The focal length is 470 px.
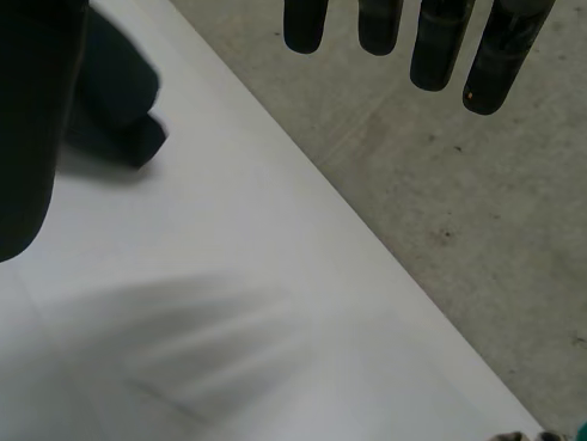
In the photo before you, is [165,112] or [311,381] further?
[165,112]

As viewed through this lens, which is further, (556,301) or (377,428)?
(556,301)

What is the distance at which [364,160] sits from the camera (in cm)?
70.6

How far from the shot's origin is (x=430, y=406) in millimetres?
401

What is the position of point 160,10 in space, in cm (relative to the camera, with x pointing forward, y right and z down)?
(75.8, -21.6, -34.2)

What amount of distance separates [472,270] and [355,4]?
42.8 centimetres

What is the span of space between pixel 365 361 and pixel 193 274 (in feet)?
0.54

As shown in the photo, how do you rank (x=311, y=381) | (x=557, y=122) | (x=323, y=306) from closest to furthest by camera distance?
1. (x=311, y=381)
2. (x=323, y=306)
3. (x=557, y=122)

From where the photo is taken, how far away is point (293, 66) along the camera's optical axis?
76.0 centimetres

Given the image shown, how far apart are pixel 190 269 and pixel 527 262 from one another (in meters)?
0.48

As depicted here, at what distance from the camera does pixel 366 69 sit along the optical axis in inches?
27.70

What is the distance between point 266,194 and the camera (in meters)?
0.49

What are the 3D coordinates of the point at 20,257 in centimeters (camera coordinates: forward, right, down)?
(21.4, -12.5, 1.7)

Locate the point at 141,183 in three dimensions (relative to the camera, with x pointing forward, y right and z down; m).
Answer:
(0.332, -0.107, -0.026)

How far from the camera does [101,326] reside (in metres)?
0.22

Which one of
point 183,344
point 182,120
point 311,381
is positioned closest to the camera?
point 183,344

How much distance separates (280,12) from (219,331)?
0.64 m

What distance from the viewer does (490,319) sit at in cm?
62.5

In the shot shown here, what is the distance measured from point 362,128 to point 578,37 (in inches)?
11.47

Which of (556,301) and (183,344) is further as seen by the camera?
(556,301)

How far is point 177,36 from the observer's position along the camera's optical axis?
71.4 centimetres

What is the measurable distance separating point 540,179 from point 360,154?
0.804ft

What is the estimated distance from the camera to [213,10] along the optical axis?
0.83 metres
